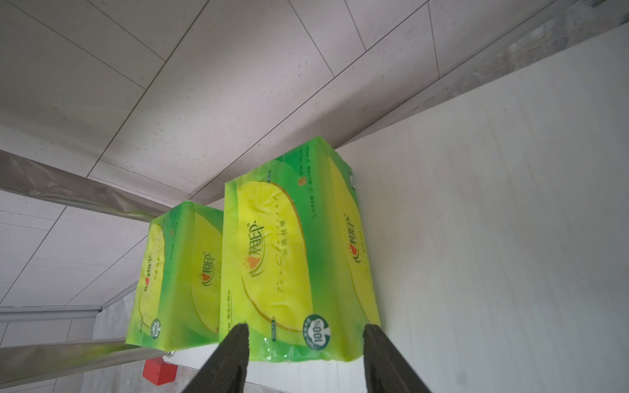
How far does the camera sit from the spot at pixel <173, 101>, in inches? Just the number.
9.2

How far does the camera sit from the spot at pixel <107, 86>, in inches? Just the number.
8.4

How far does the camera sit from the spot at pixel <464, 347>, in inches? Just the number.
5.0

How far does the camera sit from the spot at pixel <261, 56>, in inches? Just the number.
8.3

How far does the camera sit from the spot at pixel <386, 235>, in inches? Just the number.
6.7

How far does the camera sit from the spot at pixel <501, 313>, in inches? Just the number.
4.8

